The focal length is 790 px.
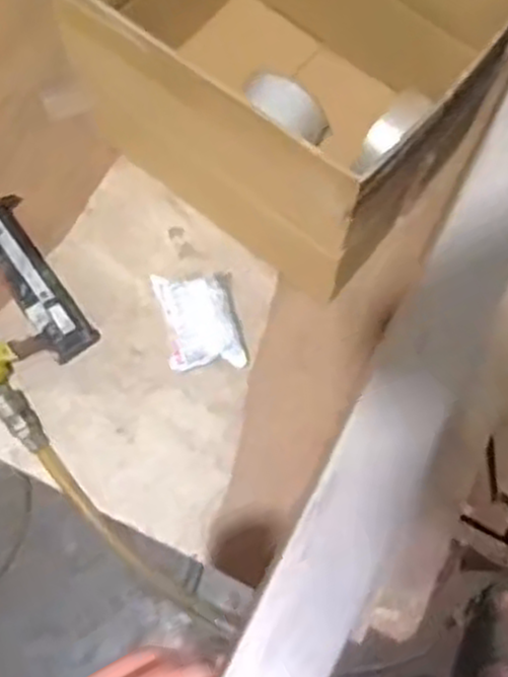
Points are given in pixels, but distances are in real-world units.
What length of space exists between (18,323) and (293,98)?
13.32 inches

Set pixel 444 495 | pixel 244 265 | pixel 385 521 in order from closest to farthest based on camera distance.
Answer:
1. pixel 385 521
2. pixel 444 495
3. pixel 244 265

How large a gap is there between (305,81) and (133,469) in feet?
1.430

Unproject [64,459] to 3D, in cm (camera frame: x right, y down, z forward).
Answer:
(-17.0, 10.8, 71.5)

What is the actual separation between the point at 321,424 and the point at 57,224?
368 millimetres

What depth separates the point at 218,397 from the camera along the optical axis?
730 mm

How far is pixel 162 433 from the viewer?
0.723 m

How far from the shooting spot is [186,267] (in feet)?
2.551

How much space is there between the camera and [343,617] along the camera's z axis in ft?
1.123

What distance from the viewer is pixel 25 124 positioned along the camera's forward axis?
2.828ft

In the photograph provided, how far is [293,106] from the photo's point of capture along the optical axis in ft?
2.460

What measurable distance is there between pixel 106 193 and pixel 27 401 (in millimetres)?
228

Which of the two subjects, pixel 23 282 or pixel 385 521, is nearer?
pixel 385 521

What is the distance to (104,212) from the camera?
79.9 cm

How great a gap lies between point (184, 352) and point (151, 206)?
16.5 cm

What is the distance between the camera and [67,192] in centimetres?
86.6

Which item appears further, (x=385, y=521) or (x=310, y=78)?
(x=310, y=78)

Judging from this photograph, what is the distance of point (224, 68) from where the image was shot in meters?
0.830

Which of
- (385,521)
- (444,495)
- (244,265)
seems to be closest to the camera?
(385,521)

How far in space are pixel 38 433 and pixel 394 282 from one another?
0.354m

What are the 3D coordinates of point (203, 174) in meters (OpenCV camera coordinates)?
(-0.052, -0.167, 0.794)

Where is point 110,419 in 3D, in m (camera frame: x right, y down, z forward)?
(-0.132, 0.073, 0.727)
